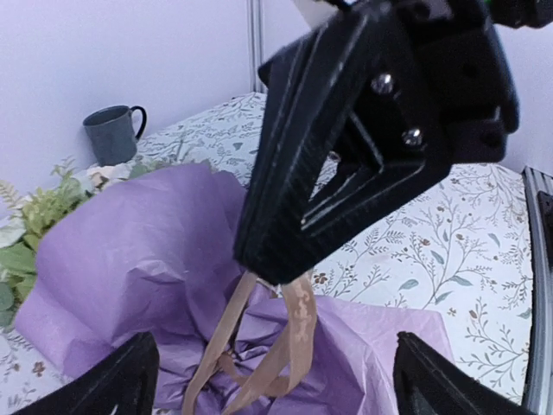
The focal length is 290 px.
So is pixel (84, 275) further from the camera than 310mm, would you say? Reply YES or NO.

NO.

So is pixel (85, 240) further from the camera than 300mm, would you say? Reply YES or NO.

NO.

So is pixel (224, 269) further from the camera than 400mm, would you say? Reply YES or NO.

NO.

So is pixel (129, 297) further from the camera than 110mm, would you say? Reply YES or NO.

YES.

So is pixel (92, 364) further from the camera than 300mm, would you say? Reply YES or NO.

NO.

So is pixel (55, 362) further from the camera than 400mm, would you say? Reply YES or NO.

NO.

